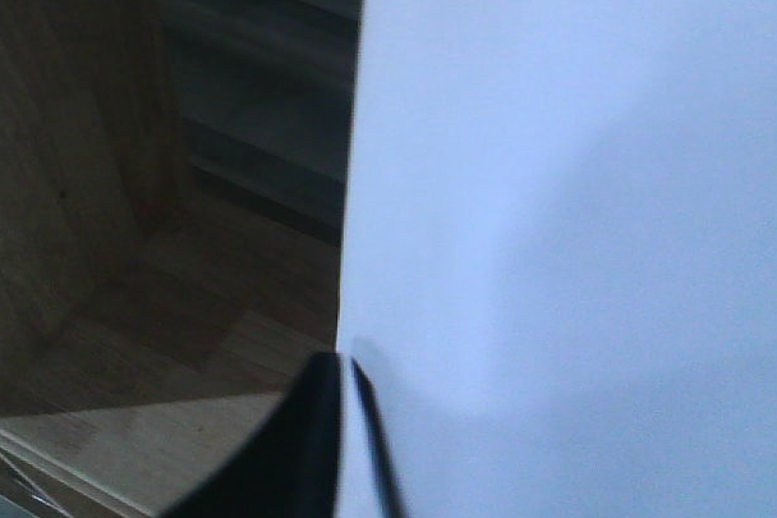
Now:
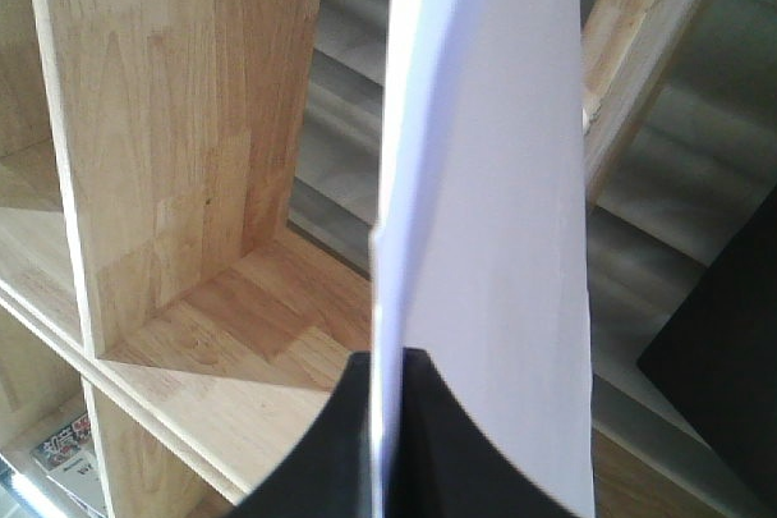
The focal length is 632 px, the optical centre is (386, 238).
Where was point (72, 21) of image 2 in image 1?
out of view
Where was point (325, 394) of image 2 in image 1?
[273, 395]
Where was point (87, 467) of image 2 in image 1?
hidden
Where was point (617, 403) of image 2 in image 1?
hidden
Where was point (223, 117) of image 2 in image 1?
[33, 82]
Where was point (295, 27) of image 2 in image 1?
out of view
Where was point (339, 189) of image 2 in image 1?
[252, 126]
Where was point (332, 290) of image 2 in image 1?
[266, 258]
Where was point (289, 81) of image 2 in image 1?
[123, 8]
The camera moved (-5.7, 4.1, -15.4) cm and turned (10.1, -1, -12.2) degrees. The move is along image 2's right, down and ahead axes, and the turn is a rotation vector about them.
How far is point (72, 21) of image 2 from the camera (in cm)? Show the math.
In image 1: out of view, so can't triangulate
Depth by eye ≈ 42.9 cm
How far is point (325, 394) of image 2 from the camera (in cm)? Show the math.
In image 1: (273, 395)
Lens distortion: small
Without the rotation = (273, 395) rotated by (-10.1, 1, 12.2) degrees = (234, 490)
Disparity in y = 490 − 394 = 96 px
Pixels from centre = 490 − 238 = 252 px
Depth = (focal length × move down − pixels from centre × move ahead) ÷ disparity = (632 × 4.1 − 252 × (-15.4)) ÷ 96 = (2591.2 − (-3880.8)) ÷ 96 = 6472 ÷ 96 = 67.4 cm
